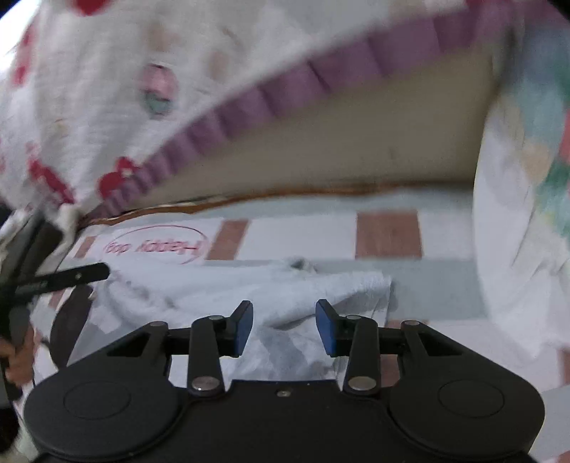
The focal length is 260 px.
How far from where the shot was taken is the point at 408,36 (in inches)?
5.44

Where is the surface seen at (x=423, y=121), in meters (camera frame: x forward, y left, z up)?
(0.220, -0.142, 0.127)

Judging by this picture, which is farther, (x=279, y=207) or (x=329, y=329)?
(x=279, y=207)

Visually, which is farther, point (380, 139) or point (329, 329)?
point (380, 139)

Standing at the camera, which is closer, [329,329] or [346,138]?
[329,329]

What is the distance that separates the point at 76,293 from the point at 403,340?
0.53 m

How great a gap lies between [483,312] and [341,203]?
19.9cm

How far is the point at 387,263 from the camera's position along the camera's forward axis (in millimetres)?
234

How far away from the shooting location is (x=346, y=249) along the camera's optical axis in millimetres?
258

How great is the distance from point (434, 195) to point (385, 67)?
16.0cm

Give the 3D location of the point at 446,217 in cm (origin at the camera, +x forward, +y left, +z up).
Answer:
(24.2, -17.4, 3.2)

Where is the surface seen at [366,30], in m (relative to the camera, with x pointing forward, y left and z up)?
(0.150, -0.066, 0.171)

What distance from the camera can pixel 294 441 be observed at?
4.0cm

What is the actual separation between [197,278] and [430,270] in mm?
233

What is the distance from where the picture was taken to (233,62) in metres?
0.22

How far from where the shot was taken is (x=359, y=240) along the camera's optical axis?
0.26 m

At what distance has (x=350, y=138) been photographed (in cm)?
26.6

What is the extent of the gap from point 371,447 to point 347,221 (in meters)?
0.26

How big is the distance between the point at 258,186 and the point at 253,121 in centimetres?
11.2

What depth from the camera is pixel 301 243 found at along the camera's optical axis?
283mm

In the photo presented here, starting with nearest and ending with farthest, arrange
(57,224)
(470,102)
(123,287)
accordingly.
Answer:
(470,102)
(123,287)
(57,224)

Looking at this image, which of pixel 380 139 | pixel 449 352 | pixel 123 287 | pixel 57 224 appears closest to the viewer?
pixel 449 352

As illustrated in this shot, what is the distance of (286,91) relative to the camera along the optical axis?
8.71 inches
